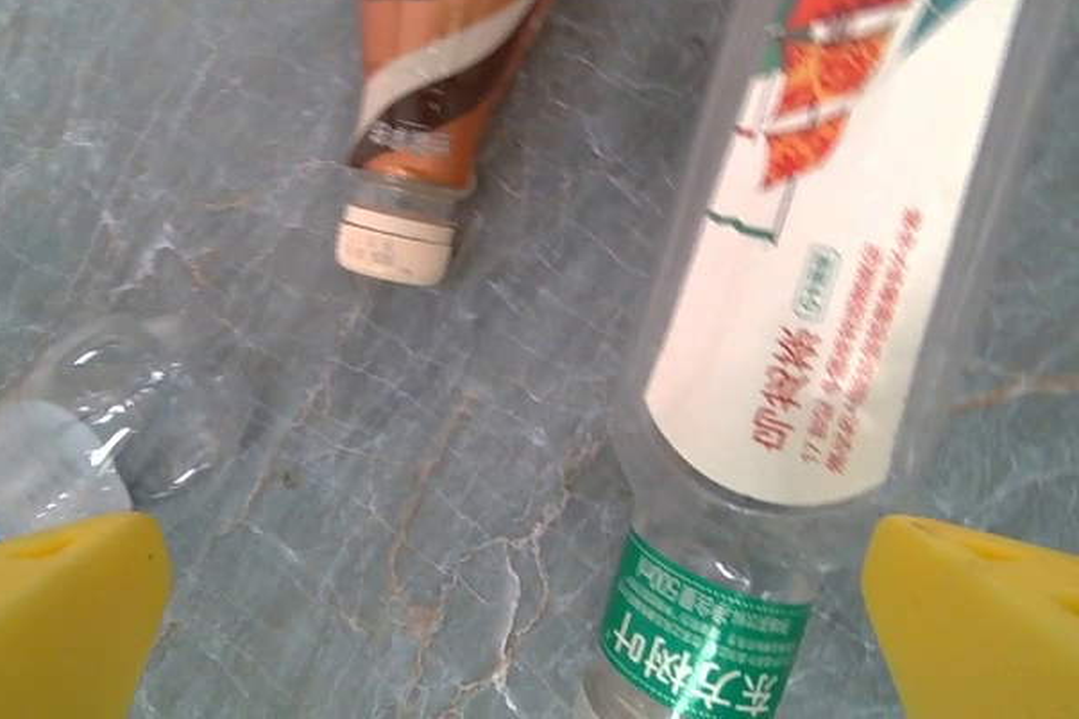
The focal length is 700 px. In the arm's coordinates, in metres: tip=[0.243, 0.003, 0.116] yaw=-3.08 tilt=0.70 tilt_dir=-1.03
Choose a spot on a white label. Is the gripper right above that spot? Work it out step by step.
White label: at (786, 362)
Going straight down, the gripper lands at: (619, 490)
Offset right in the picture ≈ 0.035 m
Offset up in the picture ≈ 0.026 m
Picture right, in the arm's axes = (cos(yaw), sin(yaw)) = (cos(-3.08), sin(-3.08)) = (-0.998, -0.062)
Picture up, in the arm's axes = (-sin(yaw), cos(yaw)) = (0.062, -0.998)
Move = offset right · picture right + offset up · picture up = 0.035 · (-0.998, -0.062) + 0.026 · (0.062, -0.998) = (-0.033, -0.028) m
New position = tip + move = (0.243, 0.003) + (-0.033, -0.028) = (0.210, -0.025) m
Length of the move = √((-0.033)² + (-0.028)²) = 0.043 m
Lined up (within 0.02 m)? 0.043 ≥ 0.02, so no
